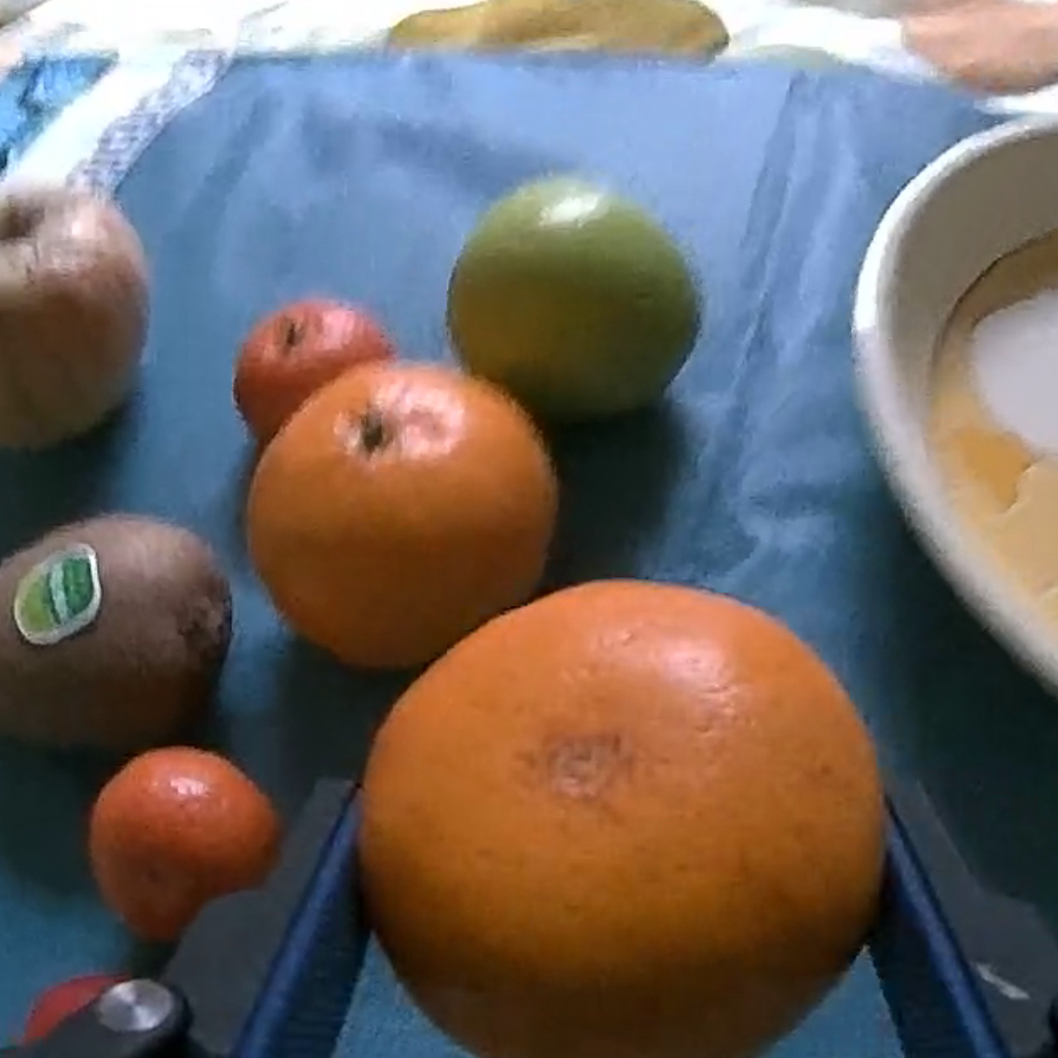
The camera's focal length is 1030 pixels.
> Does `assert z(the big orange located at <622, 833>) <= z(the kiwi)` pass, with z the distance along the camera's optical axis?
yes
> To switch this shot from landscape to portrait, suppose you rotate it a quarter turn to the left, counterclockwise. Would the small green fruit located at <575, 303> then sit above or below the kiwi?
above
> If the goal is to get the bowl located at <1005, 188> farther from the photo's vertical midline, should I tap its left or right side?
left
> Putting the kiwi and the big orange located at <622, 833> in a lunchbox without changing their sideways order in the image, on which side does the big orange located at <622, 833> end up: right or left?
right
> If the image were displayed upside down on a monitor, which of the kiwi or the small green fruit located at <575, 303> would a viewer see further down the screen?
the small green fruit
